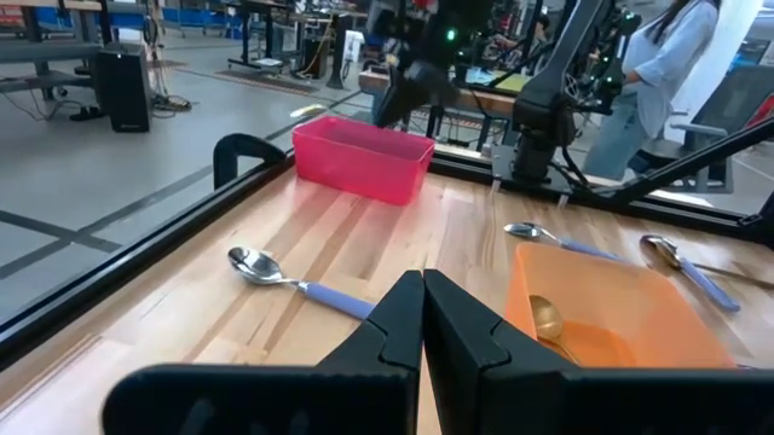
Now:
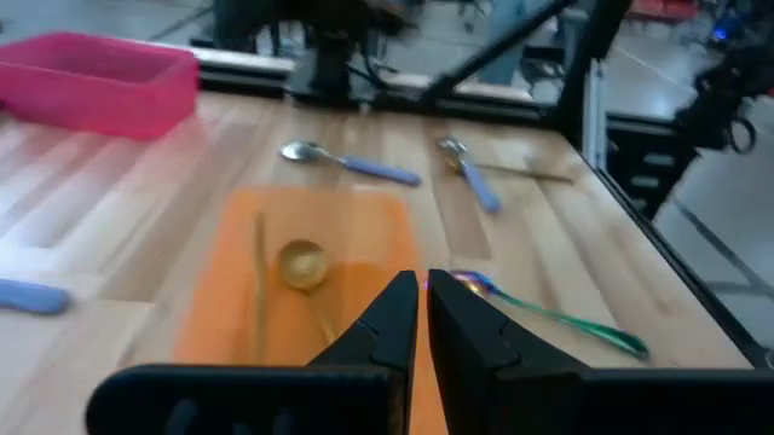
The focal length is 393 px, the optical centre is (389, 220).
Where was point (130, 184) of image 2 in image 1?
[400, 238]
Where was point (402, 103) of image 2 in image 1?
[596, 199]
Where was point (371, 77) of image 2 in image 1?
[568, 174]
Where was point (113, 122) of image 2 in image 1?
[375, 188]
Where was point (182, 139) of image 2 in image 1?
[422, 207]
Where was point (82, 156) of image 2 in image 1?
[356, 212]
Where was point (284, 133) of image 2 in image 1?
[500, 213]
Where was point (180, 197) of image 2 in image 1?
[443, 254]
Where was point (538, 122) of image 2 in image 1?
[737, 231]
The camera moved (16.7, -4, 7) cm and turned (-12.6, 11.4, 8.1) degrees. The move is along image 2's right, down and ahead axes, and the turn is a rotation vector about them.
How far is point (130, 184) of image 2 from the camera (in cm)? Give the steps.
In image 1: (400, 238)
Lens distortion: small
With the camera's turn undone = (400, 238) rotated by (12.6, -11.4, -8.1) degrees = (317, 154)
Disparity in x = 317 - 130 = 187 px
Pixels from centre = 317 - 389 = -72 px
Depth = (focal length · move right - pixels from centre · move ahead) / disparity = (393 · 16.7 - (-72) · 7) / 187 = (6563.1 - (-504)) / 187 = 7067.1 / 187 = 37.8 cm
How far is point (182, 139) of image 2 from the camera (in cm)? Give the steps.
In image 1: (422, 207)
Lens distortion: small
With the camera's turn undone = (422, 207) rotated by (12.6, -11.4, -8.1) degrees = (335, 119)
Disparity in x = 335 - 182 = 153 px
Pixels from centre = 335 - 389 = -54 px
Depth = (focal length · move right - pixels from centre · move ahead) / disparity = (393 · 16.7 - (-54) · 7) / 153 = (6563.1 - (-378)) / 153 = 6941.1 / 153 = 45.4 cm
